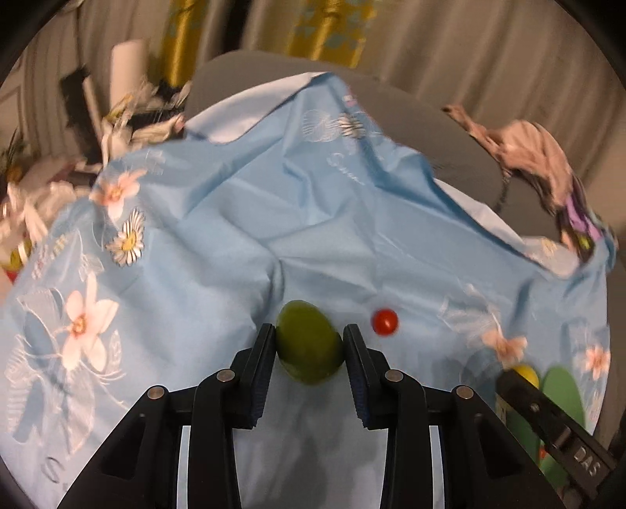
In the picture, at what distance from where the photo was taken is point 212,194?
0.944 ft

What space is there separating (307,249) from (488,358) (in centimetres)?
24.7

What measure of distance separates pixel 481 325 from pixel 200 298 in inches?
12.34

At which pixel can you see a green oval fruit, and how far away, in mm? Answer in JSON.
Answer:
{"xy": [309, 341], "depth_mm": 104}

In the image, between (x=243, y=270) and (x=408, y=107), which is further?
(x=408, y=107)

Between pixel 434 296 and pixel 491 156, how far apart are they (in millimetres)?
433

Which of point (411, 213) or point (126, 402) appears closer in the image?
point (126, 402)

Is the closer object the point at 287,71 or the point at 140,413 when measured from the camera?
the point at 140,413

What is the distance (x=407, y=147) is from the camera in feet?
1.216

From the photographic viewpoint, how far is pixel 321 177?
0.385m

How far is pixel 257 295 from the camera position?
0.193m

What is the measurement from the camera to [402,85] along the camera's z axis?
63.2cm

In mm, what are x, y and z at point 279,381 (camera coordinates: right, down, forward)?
(-26, 92, 182)

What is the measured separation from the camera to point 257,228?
0.274 meters

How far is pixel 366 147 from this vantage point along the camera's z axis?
1.268ft

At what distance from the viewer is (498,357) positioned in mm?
209

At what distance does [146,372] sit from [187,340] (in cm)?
4.8

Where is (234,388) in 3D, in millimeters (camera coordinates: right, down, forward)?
(-27, 41, 73)
